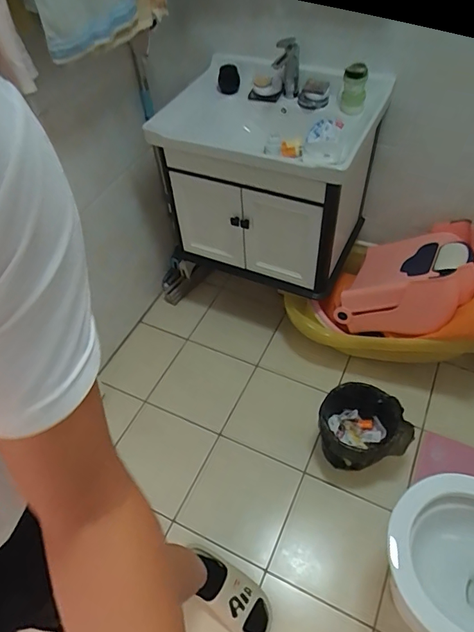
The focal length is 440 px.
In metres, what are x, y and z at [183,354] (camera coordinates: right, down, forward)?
(-0.210, 0.150, 1.739)

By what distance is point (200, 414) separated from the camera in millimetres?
1564

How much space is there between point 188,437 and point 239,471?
8.48 inches

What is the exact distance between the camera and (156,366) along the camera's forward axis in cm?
168.9

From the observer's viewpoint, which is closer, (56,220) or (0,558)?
(56,220)

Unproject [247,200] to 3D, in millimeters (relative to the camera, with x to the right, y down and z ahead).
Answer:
(31, -342, 1314)

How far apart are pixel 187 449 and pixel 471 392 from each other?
1058 millimetres

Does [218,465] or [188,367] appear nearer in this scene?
[218,465]

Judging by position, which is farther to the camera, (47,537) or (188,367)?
(188,367)

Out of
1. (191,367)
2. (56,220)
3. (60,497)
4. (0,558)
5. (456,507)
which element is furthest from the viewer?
(191,367)

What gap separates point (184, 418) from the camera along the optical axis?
1.562 metres

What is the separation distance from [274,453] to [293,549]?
0.296 metres

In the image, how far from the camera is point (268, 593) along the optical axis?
3.990 feet

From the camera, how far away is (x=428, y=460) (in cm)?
143.4

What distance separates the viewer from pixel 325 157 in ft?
3.745

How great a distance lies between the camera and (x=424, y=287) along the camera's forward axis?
1321 millimetres

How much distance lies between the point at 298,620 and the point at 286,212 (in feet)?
3.652

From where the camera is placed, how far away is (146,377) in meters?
1.652

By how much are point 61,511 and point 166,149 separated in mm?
1184

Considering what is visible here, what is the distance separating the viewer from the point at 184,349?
1.746 m

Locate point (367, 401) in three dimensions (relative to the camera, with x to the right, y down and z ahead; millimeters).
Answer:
(392, 257, 1331)

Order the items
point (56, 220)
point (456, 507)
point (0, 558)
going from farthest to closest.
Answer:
point (456, 507)
point (0, 558)
point (56, 220)

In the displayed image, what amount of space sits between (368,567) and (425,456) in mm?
405
